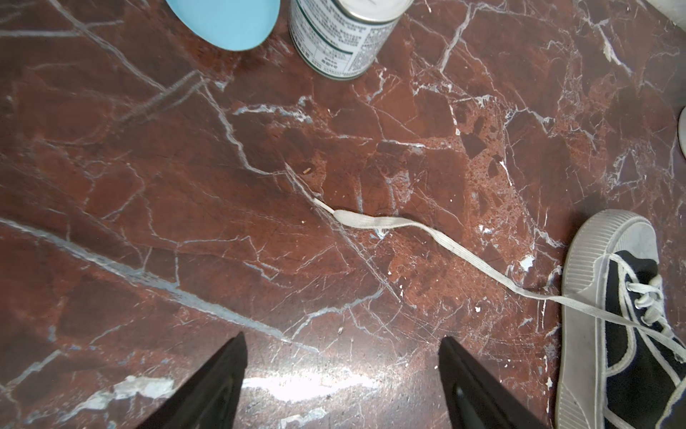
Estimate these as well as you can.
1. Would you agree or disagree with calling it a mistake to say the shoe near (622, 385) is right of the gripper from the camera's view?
Disagree.
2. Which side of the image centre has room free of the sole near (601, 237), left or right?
Left.
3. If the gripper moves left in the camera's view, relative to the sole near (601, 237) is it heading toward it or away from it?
Away from it.
